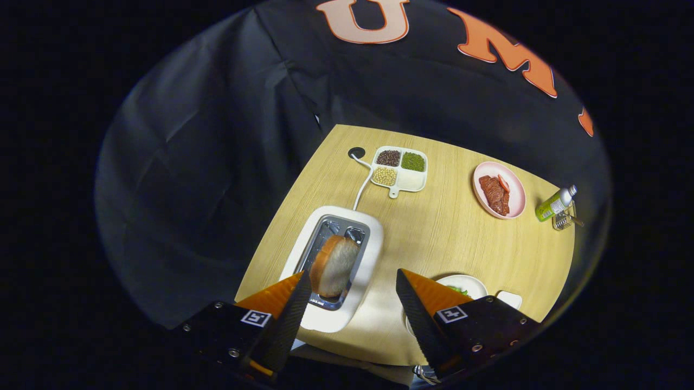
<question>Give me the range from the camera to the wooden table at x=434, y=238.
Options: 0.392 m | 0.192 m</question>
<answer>0.392 m</answer>
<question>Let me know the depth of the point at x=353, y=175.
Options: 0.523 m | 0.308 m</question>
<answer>0.523 m</answer>
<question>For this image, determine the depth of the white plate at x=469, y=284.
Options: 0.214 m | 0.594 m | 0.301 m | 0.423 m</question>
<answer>0.301 m</answer>
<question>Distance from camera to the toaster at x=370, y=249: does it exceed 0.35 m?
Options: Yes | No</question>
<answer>No</answer>
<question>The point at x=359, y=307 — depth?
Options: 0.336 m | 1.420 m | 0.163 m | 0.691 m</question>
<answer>0.336 m</answer>
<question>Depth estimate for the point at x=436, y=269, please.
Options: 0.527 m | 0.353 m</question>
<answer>0.353 m</answer>
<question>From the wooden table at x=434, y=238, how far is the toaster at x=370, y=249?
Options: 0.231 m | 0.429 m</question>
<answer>0.231 m</answer>
